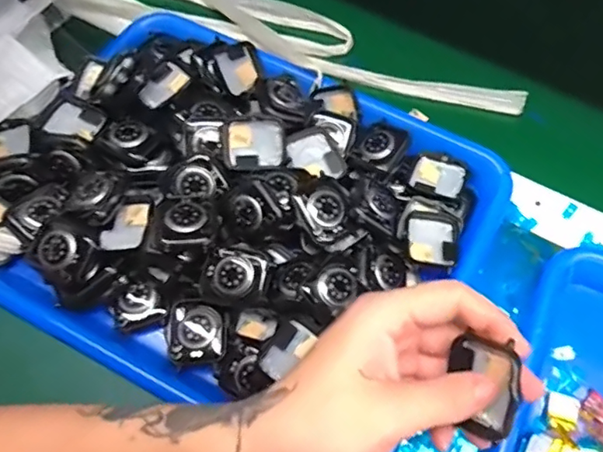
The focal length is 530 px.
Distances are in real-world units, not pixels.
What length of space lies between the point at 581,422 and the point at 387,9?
1.137m

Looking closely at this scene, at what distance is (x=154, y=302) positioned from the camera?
14.82 inches

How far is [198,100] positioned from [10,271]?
174 millimetres

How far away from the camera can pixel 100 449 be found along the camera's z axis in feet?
0.870

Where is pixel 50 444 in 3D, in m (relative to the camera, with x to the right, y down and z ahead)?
(-0.113, 0.101, 0.272)

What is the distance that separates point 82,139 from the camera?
401mm

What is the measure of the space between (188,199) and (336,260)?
107 mm

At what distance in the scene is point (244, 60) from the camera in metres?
0.417

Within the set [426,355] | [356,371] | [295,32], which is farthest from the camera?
[295,32]

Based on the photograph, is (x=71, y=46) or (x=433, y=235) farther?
(x=71, y=46)

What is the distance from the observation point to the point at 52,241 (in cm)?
37.0

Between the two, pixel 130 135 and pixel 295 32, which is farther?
pixel 295 32

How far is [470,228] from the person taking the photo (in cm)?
36.2

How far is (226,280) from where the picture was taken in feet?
1.127

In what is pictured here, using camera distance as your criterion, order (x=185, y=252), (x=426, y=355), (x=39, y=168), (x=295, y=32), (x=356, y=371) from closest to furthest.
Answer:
(x=356, y=371) → (x=426, y=355) → (x=185, y=252) → (x=39, y=168) → (x=295, y=32)

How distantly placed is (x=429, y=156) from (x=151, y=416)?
248 millimetres

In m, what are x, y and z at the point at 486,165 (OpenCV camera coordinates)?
(0.135, -0.044, 0.368)

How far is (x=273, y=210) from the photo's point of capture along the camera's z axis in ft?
1.145

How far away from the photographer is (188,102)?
0.397 metres

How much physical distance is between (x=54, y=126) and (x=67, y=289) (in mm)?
131

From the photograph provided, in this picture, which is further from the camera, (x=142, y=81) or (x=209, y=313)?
(x=142, y=81)

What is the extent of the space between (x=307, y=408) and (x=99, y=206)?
216 mm

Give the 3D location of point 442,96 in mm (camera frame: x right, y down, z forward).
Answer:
(121, -109, 434)
